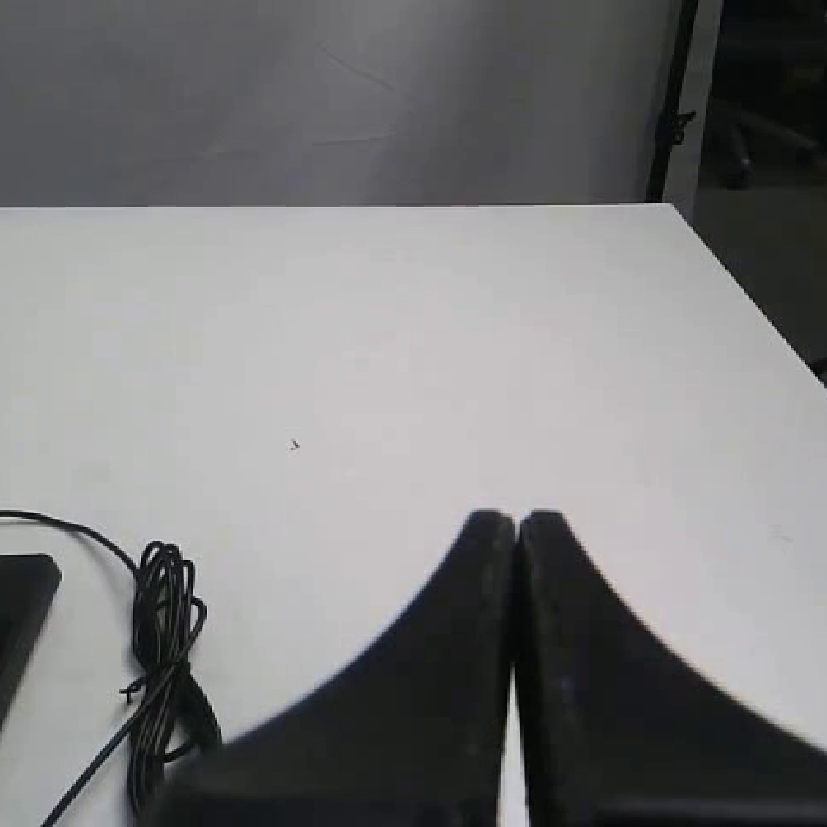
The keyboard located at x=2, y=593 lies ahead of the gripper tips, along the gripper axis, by 158 millimetres.
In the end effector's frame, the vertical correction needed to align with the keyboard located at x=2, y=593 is 103 millimetres down.
